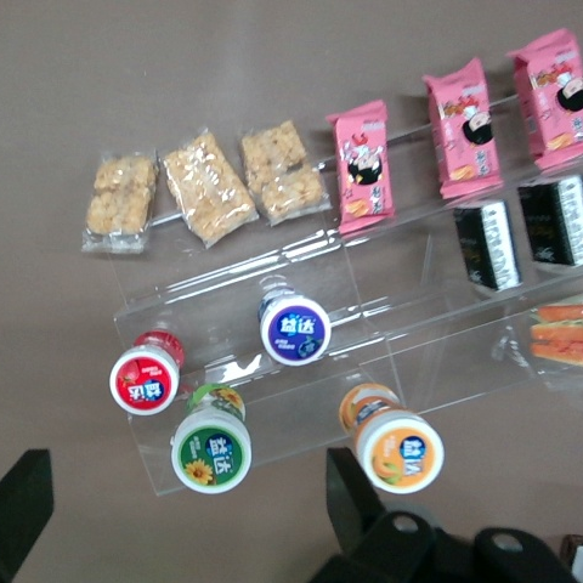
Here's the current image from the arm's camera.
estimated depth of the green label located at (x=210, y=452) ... 31.6 cm
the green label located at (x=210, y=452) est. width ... 4.2 cm
